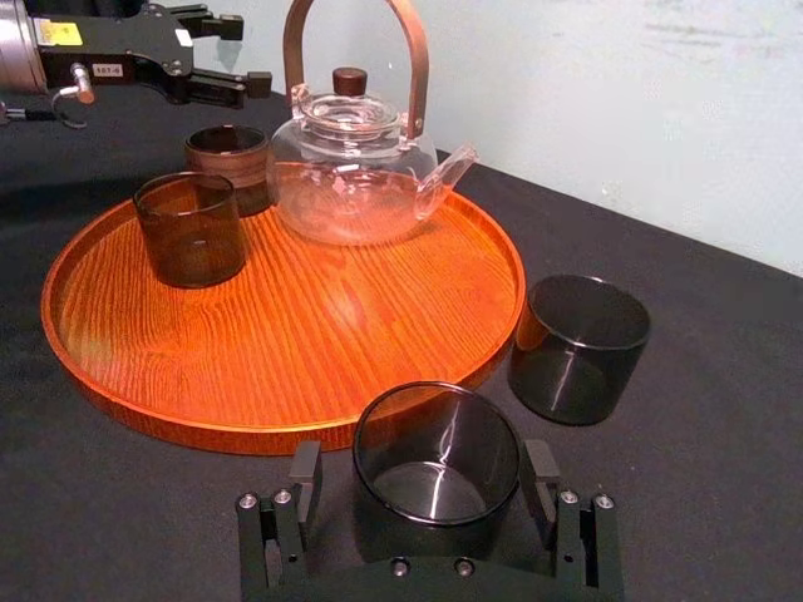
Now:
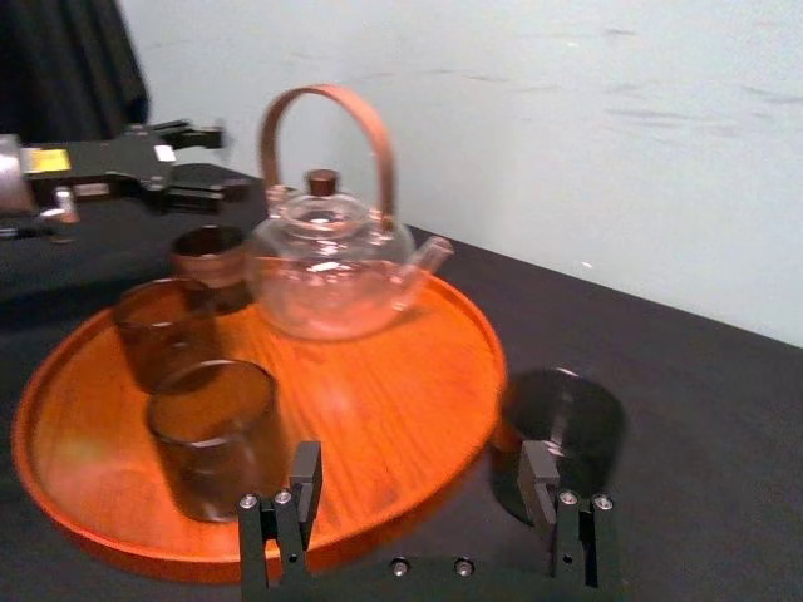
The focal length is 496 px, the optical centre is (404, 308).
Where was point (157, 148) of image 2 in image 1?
[177, 32]
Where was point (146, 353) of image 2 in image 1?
[170, 242]
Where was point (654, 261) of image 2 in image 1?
[674, 189]
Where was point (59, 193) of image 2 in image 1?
[76, 70]
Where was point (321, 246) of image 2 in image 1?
[346, 148]
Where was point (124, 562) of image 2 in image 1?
[162, 430]
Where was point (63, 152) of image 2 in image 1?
[76, 26]
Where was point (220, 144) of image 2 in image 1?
[240, 35]
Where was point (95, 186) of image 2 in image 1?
[113, 67]
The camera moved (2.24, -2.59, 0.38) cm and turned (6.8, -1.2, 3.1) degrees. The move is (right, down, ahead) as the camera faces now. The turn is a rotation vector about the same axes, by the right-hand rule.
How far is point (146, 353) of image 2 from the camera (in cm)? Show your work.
In image 1: (170, 242)
Lens distortion: small
With the camera's turn undone = (170, 242) rotated by (-6.8, 1.2, -3.1) degrees = (183, 314)
Disparity in y = 314 − 353 = -39 px
Pixels from centre = 314 − 308 = 6 px
Depth = (focal length × move down − pixels from centre × move ahead) ÷ disparity = (496 × (-2.59) − 6 × 0.38) ÷ (-39) = (-1284.64 − 2.28) ÷ (-39) = -1286.92 ÷ (-39) = 33.0 cm
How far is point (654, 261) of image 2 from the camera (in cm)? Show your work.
In image 1: (674, 189)
Lens distortion: small
With the camera's turn undone = (674, 189) rotated by (-6.8, 1.2, -3.1) degrees = (676, 234)
Disparity in y = 234 − 261 = -27 px
Pixels from centre = 234 − 308 = -74 px
Depth = (focal length × move down − pixels from centre × move ahead) ÷ disparity = (496 × (-2.59) − (-74) × 0.38) ÷ (-27) = (-1284.64 − (-28.12)) ÷ (-27) = -1256.52 ÷ (-27) = 46.5 cm
